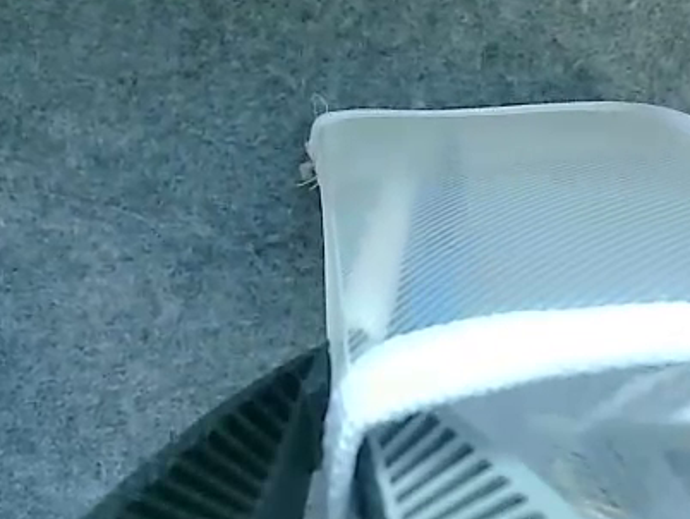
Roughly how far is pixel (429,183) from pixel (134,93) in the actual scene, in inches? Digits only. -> 4.6
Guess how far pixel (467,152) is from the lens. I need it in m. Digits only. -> 0.280
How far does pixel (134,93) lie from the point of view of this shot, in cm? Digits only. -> 29.6
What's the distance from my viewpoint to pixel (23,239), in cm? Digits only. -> 28.9
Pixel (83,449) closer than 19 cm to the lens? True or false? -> False.
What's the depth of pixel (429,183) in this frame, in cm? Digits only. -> 27.7
